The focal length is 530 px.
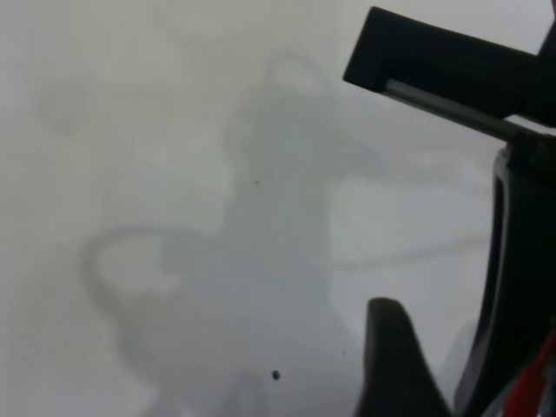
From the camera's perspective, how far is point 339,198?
33.6cm

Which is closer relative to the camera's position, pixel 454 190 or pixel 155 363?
pixel 155 363

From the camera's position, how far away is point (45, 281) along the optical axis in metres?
0.245

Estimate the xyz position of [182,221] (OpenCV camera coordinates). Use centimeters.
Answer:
(-5.4, 0.3, 28.6)

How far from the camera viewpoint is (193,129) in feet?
1.033

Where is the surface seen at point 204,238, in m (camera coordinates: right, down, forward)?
(-0.043, 0.013, 0.287)

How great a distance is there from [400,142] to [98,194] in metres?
0.207

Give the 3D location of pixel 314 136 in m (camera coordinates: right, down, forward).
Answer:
(0.020, -0.052, 0.350)

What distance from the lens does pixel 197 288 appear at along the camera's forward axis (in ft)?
0.900

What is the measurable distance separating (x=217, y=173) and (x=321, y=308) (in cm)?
9.8

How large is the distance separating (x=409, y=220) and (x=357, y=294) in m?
0.071

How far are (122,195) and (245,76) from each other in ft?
0.407

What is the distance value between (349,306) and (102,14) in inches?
9.03

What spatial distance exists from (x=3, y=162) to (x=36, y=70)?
5.9 cm

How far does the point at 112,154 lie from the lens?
28.8 centimetres

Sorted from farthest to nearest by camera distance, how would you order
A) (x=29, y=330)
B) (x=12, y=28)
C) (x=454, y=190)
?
(x=454, y=190) > (x=12, y=28) > (x=29, y=330)

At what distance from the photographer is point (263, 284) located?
0.953ft

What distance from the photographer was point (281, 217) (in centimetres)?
31.3

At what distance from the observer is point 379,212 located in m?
0.345

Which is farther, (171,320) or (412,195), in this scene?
(412,195)

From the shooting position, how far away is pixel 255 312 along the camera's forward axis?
28.2 centimetres

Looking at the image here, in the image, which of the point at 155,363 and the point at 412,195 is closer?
the point at 155,363

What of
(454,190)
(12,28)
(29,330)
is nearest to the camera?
(29,330)
